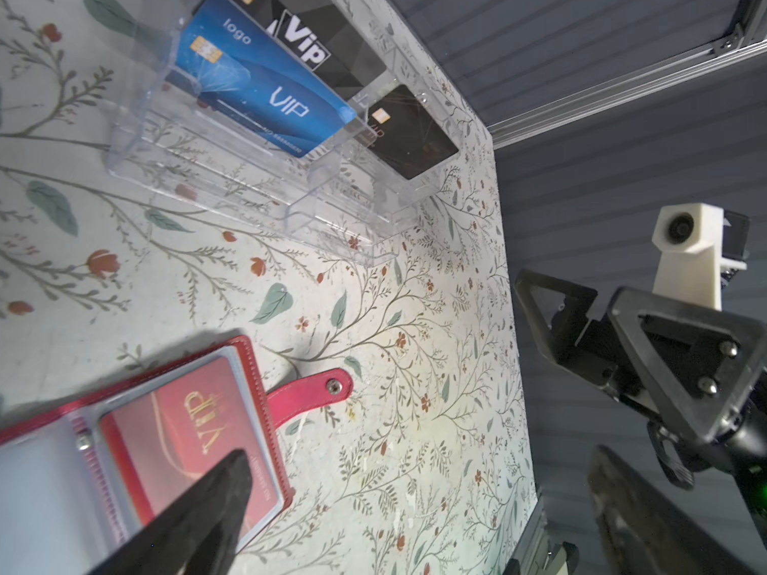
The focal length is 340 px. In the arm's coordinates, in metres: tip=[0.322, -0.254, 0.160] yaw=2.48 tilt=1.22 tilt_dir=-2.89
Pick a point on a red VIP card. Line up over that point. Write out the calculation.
Red VIP card: at (169, 434)
Going straight down, the gripper lands at: (180, 444)
Error right in the image ≈ -0.006 m
Error up in the image ≈ 0.004 m
Image right, in the arm's axes = (cos(yaw), sin(yaw)) = (cos(2.48), sin(2.48)) = (-0.789, 0.614)
Image up, in the arm's axes = (-sin(yaw), cos(yaw)) = (-0.614, -0.789)
Move = error right × image right + error up × image up = -0.006 × (-0.789, 0.614) + 0.004 × (-0.614, -0.789) = (0.002, -0.007) m
Target = tip + move = (0.322, -0.254) + (0.002, -0.007) = (0.324, -0.261) m
Length of the move = √(0.002² + (-0.007)²) = 0.007 m
Already lined up (within 0.02 m)? 0.007 < 0.02, so yes
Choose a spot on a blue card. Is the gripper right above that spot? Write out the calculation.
Blue card: at (257, 84)
Going straight down, the gripper lands at: (180, 444)
Error right in the image ≈ -0.023 m, ignoring height (the point only appears right of the landing spot because of the viewpoint)
Error up in the image ≈ 0.161 m
Image right, in the arm's axes = (cos(yaw), sin(yaw)) = (cos(2.48), sin(2.48)) = (-0.789, 0.614)
Image up, in the arm's axes = (-sin(yaw), cos(yaw)) = (-0.614, -0.789)
Move = error right × image right + error up × image up = -0.023 × (-0.789, 0.614) + 0.161 × (-0.614, -0.789) = (-0.081, -0.141) m
Target = tip + move = (0.322, -0.254) + (-0.081, -0.141) = (0.241, -0.395) m
Length of the move = √((-0.081)² + (-0.141)²) = 0.163 m
Lined up (within 0.02 m)? 0.163 ≥ 0.02, so no
